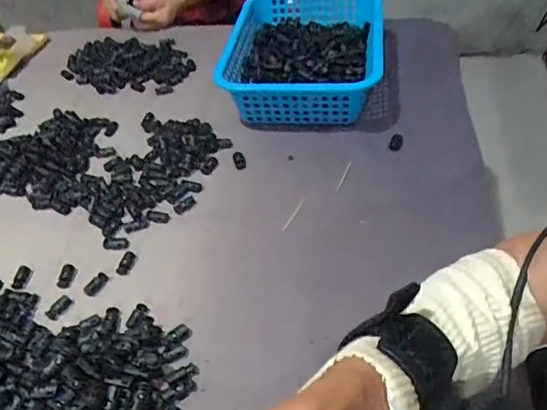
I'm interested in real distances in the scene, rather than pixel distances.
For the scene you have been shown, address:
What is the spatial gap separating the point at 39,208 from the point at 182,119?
0.750ft

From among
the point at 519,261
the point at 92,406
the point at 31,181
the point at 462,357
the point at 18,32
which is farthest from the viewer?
the point at 18,32

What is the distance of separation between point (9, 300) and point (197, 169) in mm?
268

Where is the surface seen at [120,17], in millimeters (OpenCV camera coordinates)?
(-297, -363, 990)

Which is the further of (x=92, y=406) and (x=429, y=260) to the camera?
(x=429, y=260)

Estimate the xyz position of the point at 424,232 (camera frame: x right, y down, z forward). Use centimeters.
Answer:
(39.6, 7.2, 130.9)

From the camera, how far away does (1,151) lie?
0.72 m

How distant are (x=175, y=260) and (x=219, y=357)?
0.14 metres

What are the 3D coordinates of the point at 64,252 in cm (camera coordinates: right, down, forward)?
(-24.0, 5.5, 57.6)

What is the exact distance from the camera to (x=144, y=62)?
898 millimetres

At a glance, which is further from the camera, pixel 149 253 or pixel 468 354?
pixel 149 253

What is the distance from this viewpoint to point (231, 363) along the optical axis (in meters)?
0.46

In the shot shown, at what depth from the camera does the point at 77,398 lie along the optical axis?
41.0 cm

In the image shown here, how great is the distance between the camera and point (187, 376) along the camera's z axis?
44.3 centimetres

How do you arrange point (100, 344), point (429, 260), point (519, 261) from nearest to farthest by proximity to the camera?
point (519, 261), point (100, 344), point (429, 260)

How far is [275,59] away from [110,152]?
10.59 inches

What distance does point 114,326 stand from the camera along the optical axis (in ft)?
1.59

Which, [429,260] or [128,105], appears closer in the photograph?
[128,105]

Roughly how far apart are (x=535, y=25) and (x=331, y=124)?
1.31 meters

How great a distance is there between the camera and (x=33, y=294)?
0.53 metres

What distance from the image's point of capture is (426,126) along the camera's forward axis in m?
1.07

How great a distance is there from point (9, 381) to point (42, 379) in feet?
0.15

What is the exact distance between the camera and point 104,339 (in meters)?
0.47
